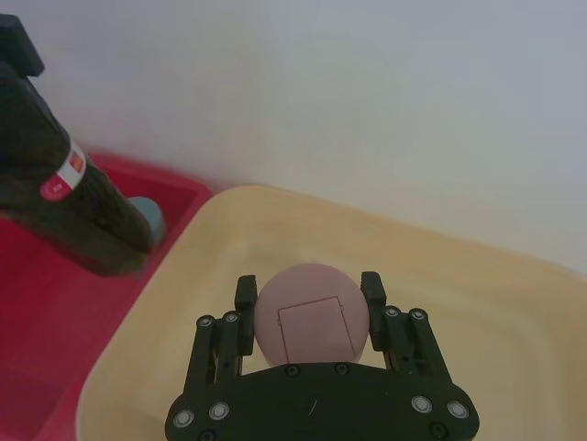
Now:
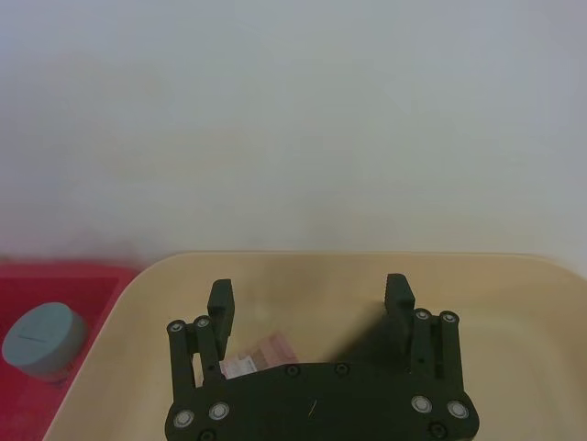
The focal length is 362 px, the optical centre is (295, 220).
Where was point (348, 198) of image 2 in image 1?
[431, 175]
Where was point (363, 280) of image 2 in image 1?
[411, 249]
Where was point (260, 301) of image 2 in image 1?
[312, 244]
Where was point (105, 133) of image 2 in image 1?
[239, 61]
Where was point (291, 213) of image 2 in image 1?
[374, 174]
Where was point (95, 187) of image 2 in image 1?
[207, 106]
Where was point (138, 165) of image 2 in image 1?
[255, 97]
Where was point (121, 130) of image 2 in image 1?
[255, 62]
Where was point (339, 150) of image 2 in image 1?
[442, 131]
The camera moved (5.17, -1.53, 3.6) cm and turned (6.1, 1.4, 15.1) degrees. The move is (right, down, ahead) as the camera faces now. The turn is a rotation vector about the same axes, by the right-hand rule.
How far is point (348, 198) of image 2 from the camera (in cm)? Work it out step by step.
Same point in image 1: (431, 175)
Lens distortion: small
Corrected for the turn = (431, 175) rotated by (-6.1, -1.4, -15.1) degrees = (408, 182)
Shift in x = 408 - 348 = 60 px
Pixels from centre = 408 - 295 = 113 px
Depth = (focal length * move right - pixels from centre * move ahead) / shift = (362 * 5.17 - 113 * 3.6) / 60 = (1871.54 - 406.8) / 60 = 1464.74 / 60 = 24.4 cm
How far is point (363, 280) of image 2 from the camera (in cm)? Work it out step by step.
Same point in image 1: (411, 249)
Lens distortion: small
Corrected for the turn = (411, 249) rotated by (-6.1, -1.4, -15.1) degrees = (411, 257)
Shift in x = 411 - 363 = 48 px
Pixels from centre = 411 - 295 = 116 px
Depth = (focal length * move right - pixels from centre * move ahead) / shift = (362 * 5.17 - 116 * 3.6) / 48 = (1871.54 - 417.6) / 48 = 1453.94 / 48 = 30.3 cm
